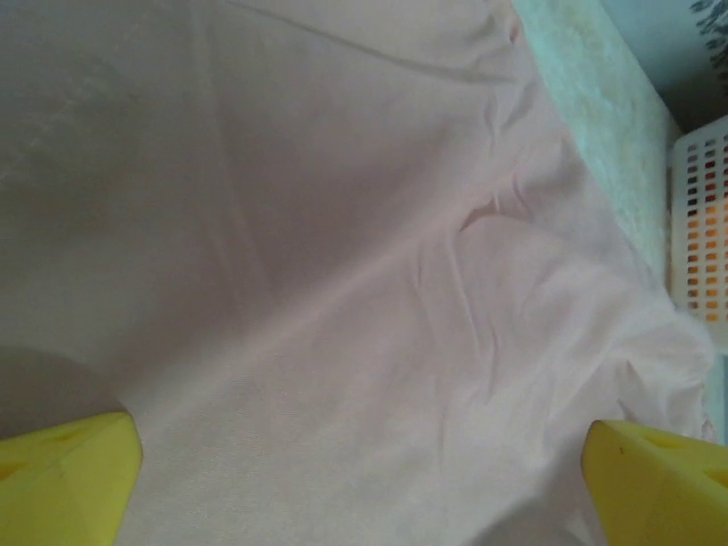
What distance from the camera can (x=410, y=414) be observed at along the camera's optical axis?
0.535ft

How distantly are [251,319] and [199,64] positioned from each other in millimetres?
68

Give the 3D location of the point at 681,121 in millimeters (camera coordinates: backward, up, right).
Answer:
(-514, 181, 378)

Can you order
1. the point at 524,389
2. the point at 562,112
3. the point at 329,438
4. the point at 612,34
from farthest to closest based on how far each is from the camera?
the point at 612,34, the point at 562,112, the point at 524,389, the point at 329,438

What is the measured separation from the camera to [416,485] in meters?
0.164

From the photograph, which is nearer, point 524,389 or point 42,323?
point 42,323

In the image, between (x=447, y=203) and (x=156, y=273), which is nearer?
(x=156, y=273)

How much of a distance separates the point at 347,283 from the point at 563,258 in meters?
0.146

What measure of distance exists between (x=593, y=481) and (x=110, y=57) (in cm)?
14.0

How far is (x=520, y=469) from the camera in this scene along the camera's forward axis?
214mm

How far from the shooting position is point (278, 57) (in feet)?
0.430

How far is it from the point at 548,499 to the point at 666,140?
376 mm

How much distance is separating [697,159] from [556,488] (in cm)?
34.1

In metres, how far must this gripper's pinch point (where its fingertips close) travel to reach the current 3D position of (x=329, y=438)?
0.048

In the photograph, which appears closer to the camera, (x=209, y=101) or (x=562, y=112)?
(x=209, y=101)

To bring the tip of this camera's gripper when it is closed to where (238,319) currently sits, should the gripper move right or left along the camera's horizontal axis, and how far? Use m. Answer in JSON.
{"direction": "left", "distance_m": 0.032}

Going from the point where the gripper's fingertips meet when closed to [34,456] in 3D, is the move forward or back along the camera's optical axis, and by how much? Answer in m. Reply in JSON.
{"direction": "back", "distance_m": 0.022}

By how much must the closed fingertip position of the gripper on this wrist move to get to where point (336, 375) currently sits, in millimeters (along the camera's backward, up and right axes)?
(-47, 3, -7)

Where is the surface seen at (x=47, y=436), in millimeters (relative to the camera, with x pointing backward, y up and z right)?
(-79, -29, -55)

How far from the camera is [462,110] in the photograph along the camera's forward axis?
193 mm

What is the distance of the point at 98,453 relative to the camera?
0.081m

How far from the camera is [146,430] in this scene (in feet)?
0.336

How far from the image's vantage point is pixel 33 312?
0.292ft

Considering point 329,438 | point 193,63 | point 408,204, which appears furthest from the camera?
point 408,204

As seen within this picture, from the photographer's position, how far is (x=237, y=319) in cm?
11.9

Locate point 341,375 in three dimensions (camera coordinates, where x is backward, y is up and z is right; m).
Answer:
(-0.143, -0.032, -0.005)

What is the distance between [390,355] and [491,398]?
6.6cm
